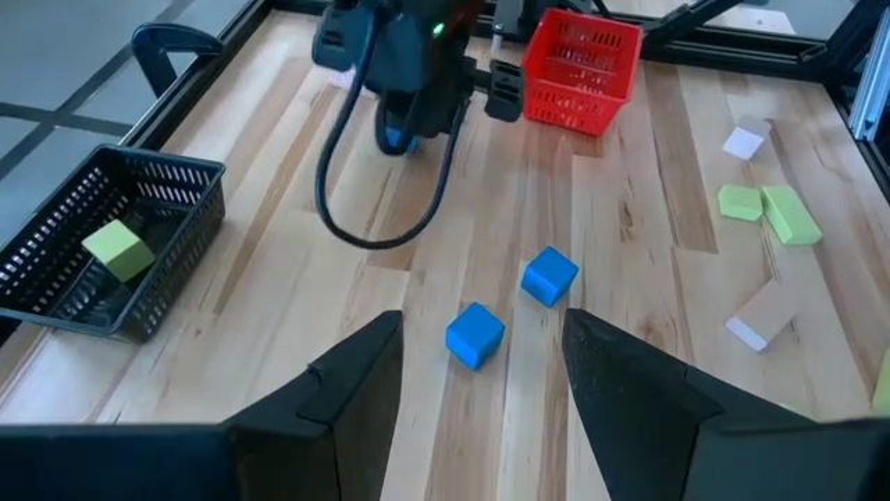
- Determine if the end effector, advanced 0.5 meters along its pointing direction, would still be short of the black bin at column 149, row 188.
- No.
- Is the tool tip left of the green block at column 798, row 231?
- Yes.
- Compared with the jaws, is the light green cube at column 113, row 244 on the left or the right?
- Left, no doubt.
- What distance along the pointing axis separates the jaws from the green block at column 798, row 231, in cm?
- Roughly 29.0 centimeters.
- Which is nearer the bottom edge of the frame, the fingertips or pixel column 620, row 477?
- Pixel column 620, row 477 is nearer the bottom of the frame than the fingertips.
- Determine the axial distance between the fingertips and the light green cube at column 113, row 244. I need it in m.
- 0.228 meters along the approach axis.
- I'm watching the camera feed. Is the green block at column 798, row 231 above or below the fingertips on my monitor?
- The green block at column 798, row 231 appears above the fingertips in the frame.
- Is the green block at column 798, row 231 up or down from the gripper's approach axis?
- You'd move down.
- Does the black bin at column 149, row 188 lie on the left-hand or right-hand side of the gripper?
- Should be left.
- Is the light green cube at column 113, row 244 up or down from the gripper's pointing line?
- It's down.
